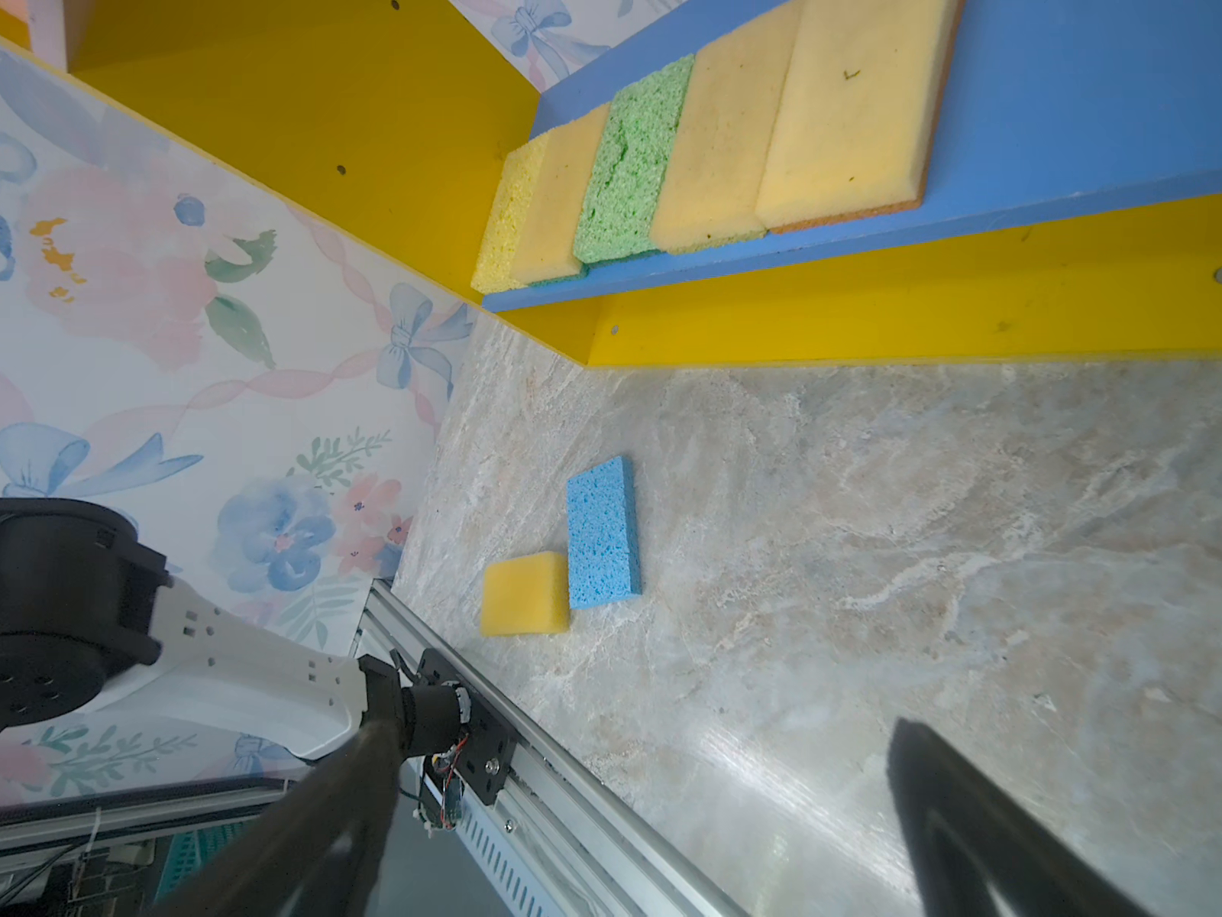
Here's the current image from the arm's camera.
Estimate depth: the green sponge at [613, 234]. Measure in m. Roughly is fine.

0.32 m

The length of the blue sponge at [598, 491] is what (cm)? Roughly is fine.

12 cm

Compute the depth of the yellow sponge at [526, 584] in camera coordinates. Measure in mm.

507 mm

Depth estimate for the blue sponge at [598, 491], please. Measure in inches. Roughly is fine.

19 in

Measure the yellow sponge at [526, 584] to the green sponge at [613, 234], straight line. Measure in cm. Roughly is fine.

32 cm

